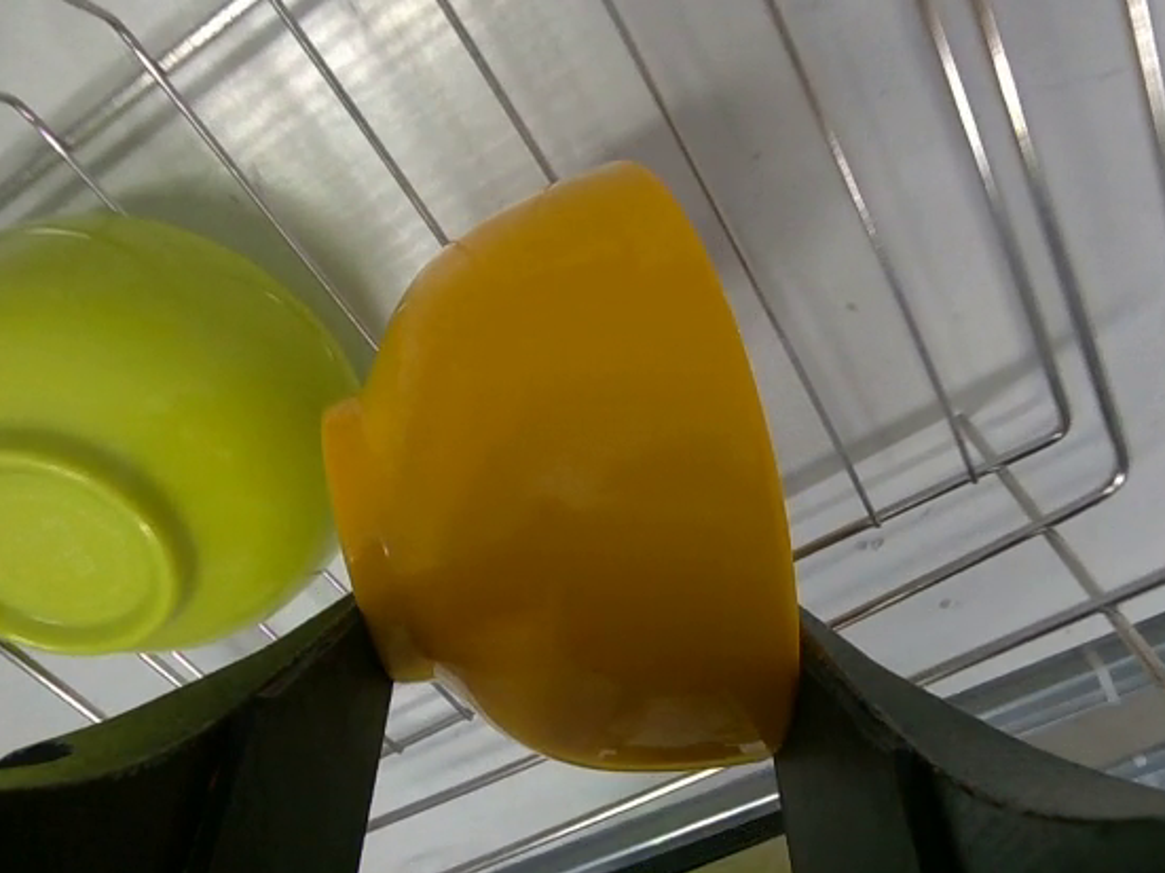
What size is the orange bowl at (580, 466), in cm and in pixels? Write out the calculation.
Real size ≈ 8.7 cm
Edge pixels: (485, 223), (630, 771)
Size in the image = √((630 - 485)² + (771 - 223)²) = 567 px
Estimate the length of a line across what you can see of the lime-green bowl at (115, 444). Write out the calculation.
Real size ≈ 9.7 cm
Edge pixels: (150, 220), (150, 649)
Size in the image = 649 - 220 = 429 px
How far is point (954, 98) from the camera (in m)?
0.206
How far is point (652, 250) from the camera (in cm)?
11.1
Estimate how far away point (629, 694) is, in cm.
11.4
